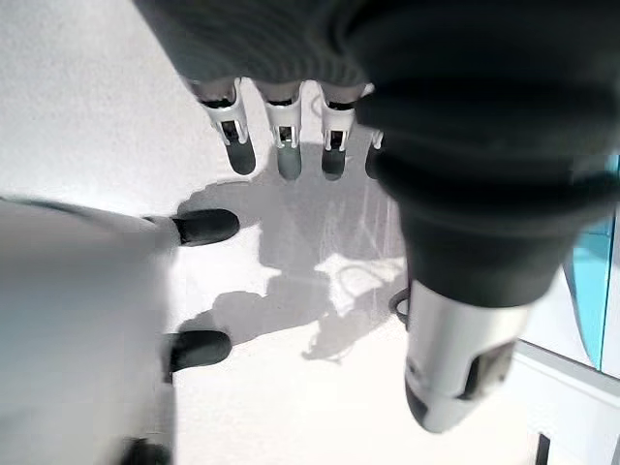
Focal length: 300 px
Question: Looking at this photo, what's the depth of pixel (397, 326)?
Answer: approximately 82.7 cm

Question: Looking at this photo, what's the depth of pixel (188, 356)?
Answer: approximately 60.1 cm

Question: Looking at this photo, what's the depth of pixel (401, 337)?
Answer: approximately 83.4 cm

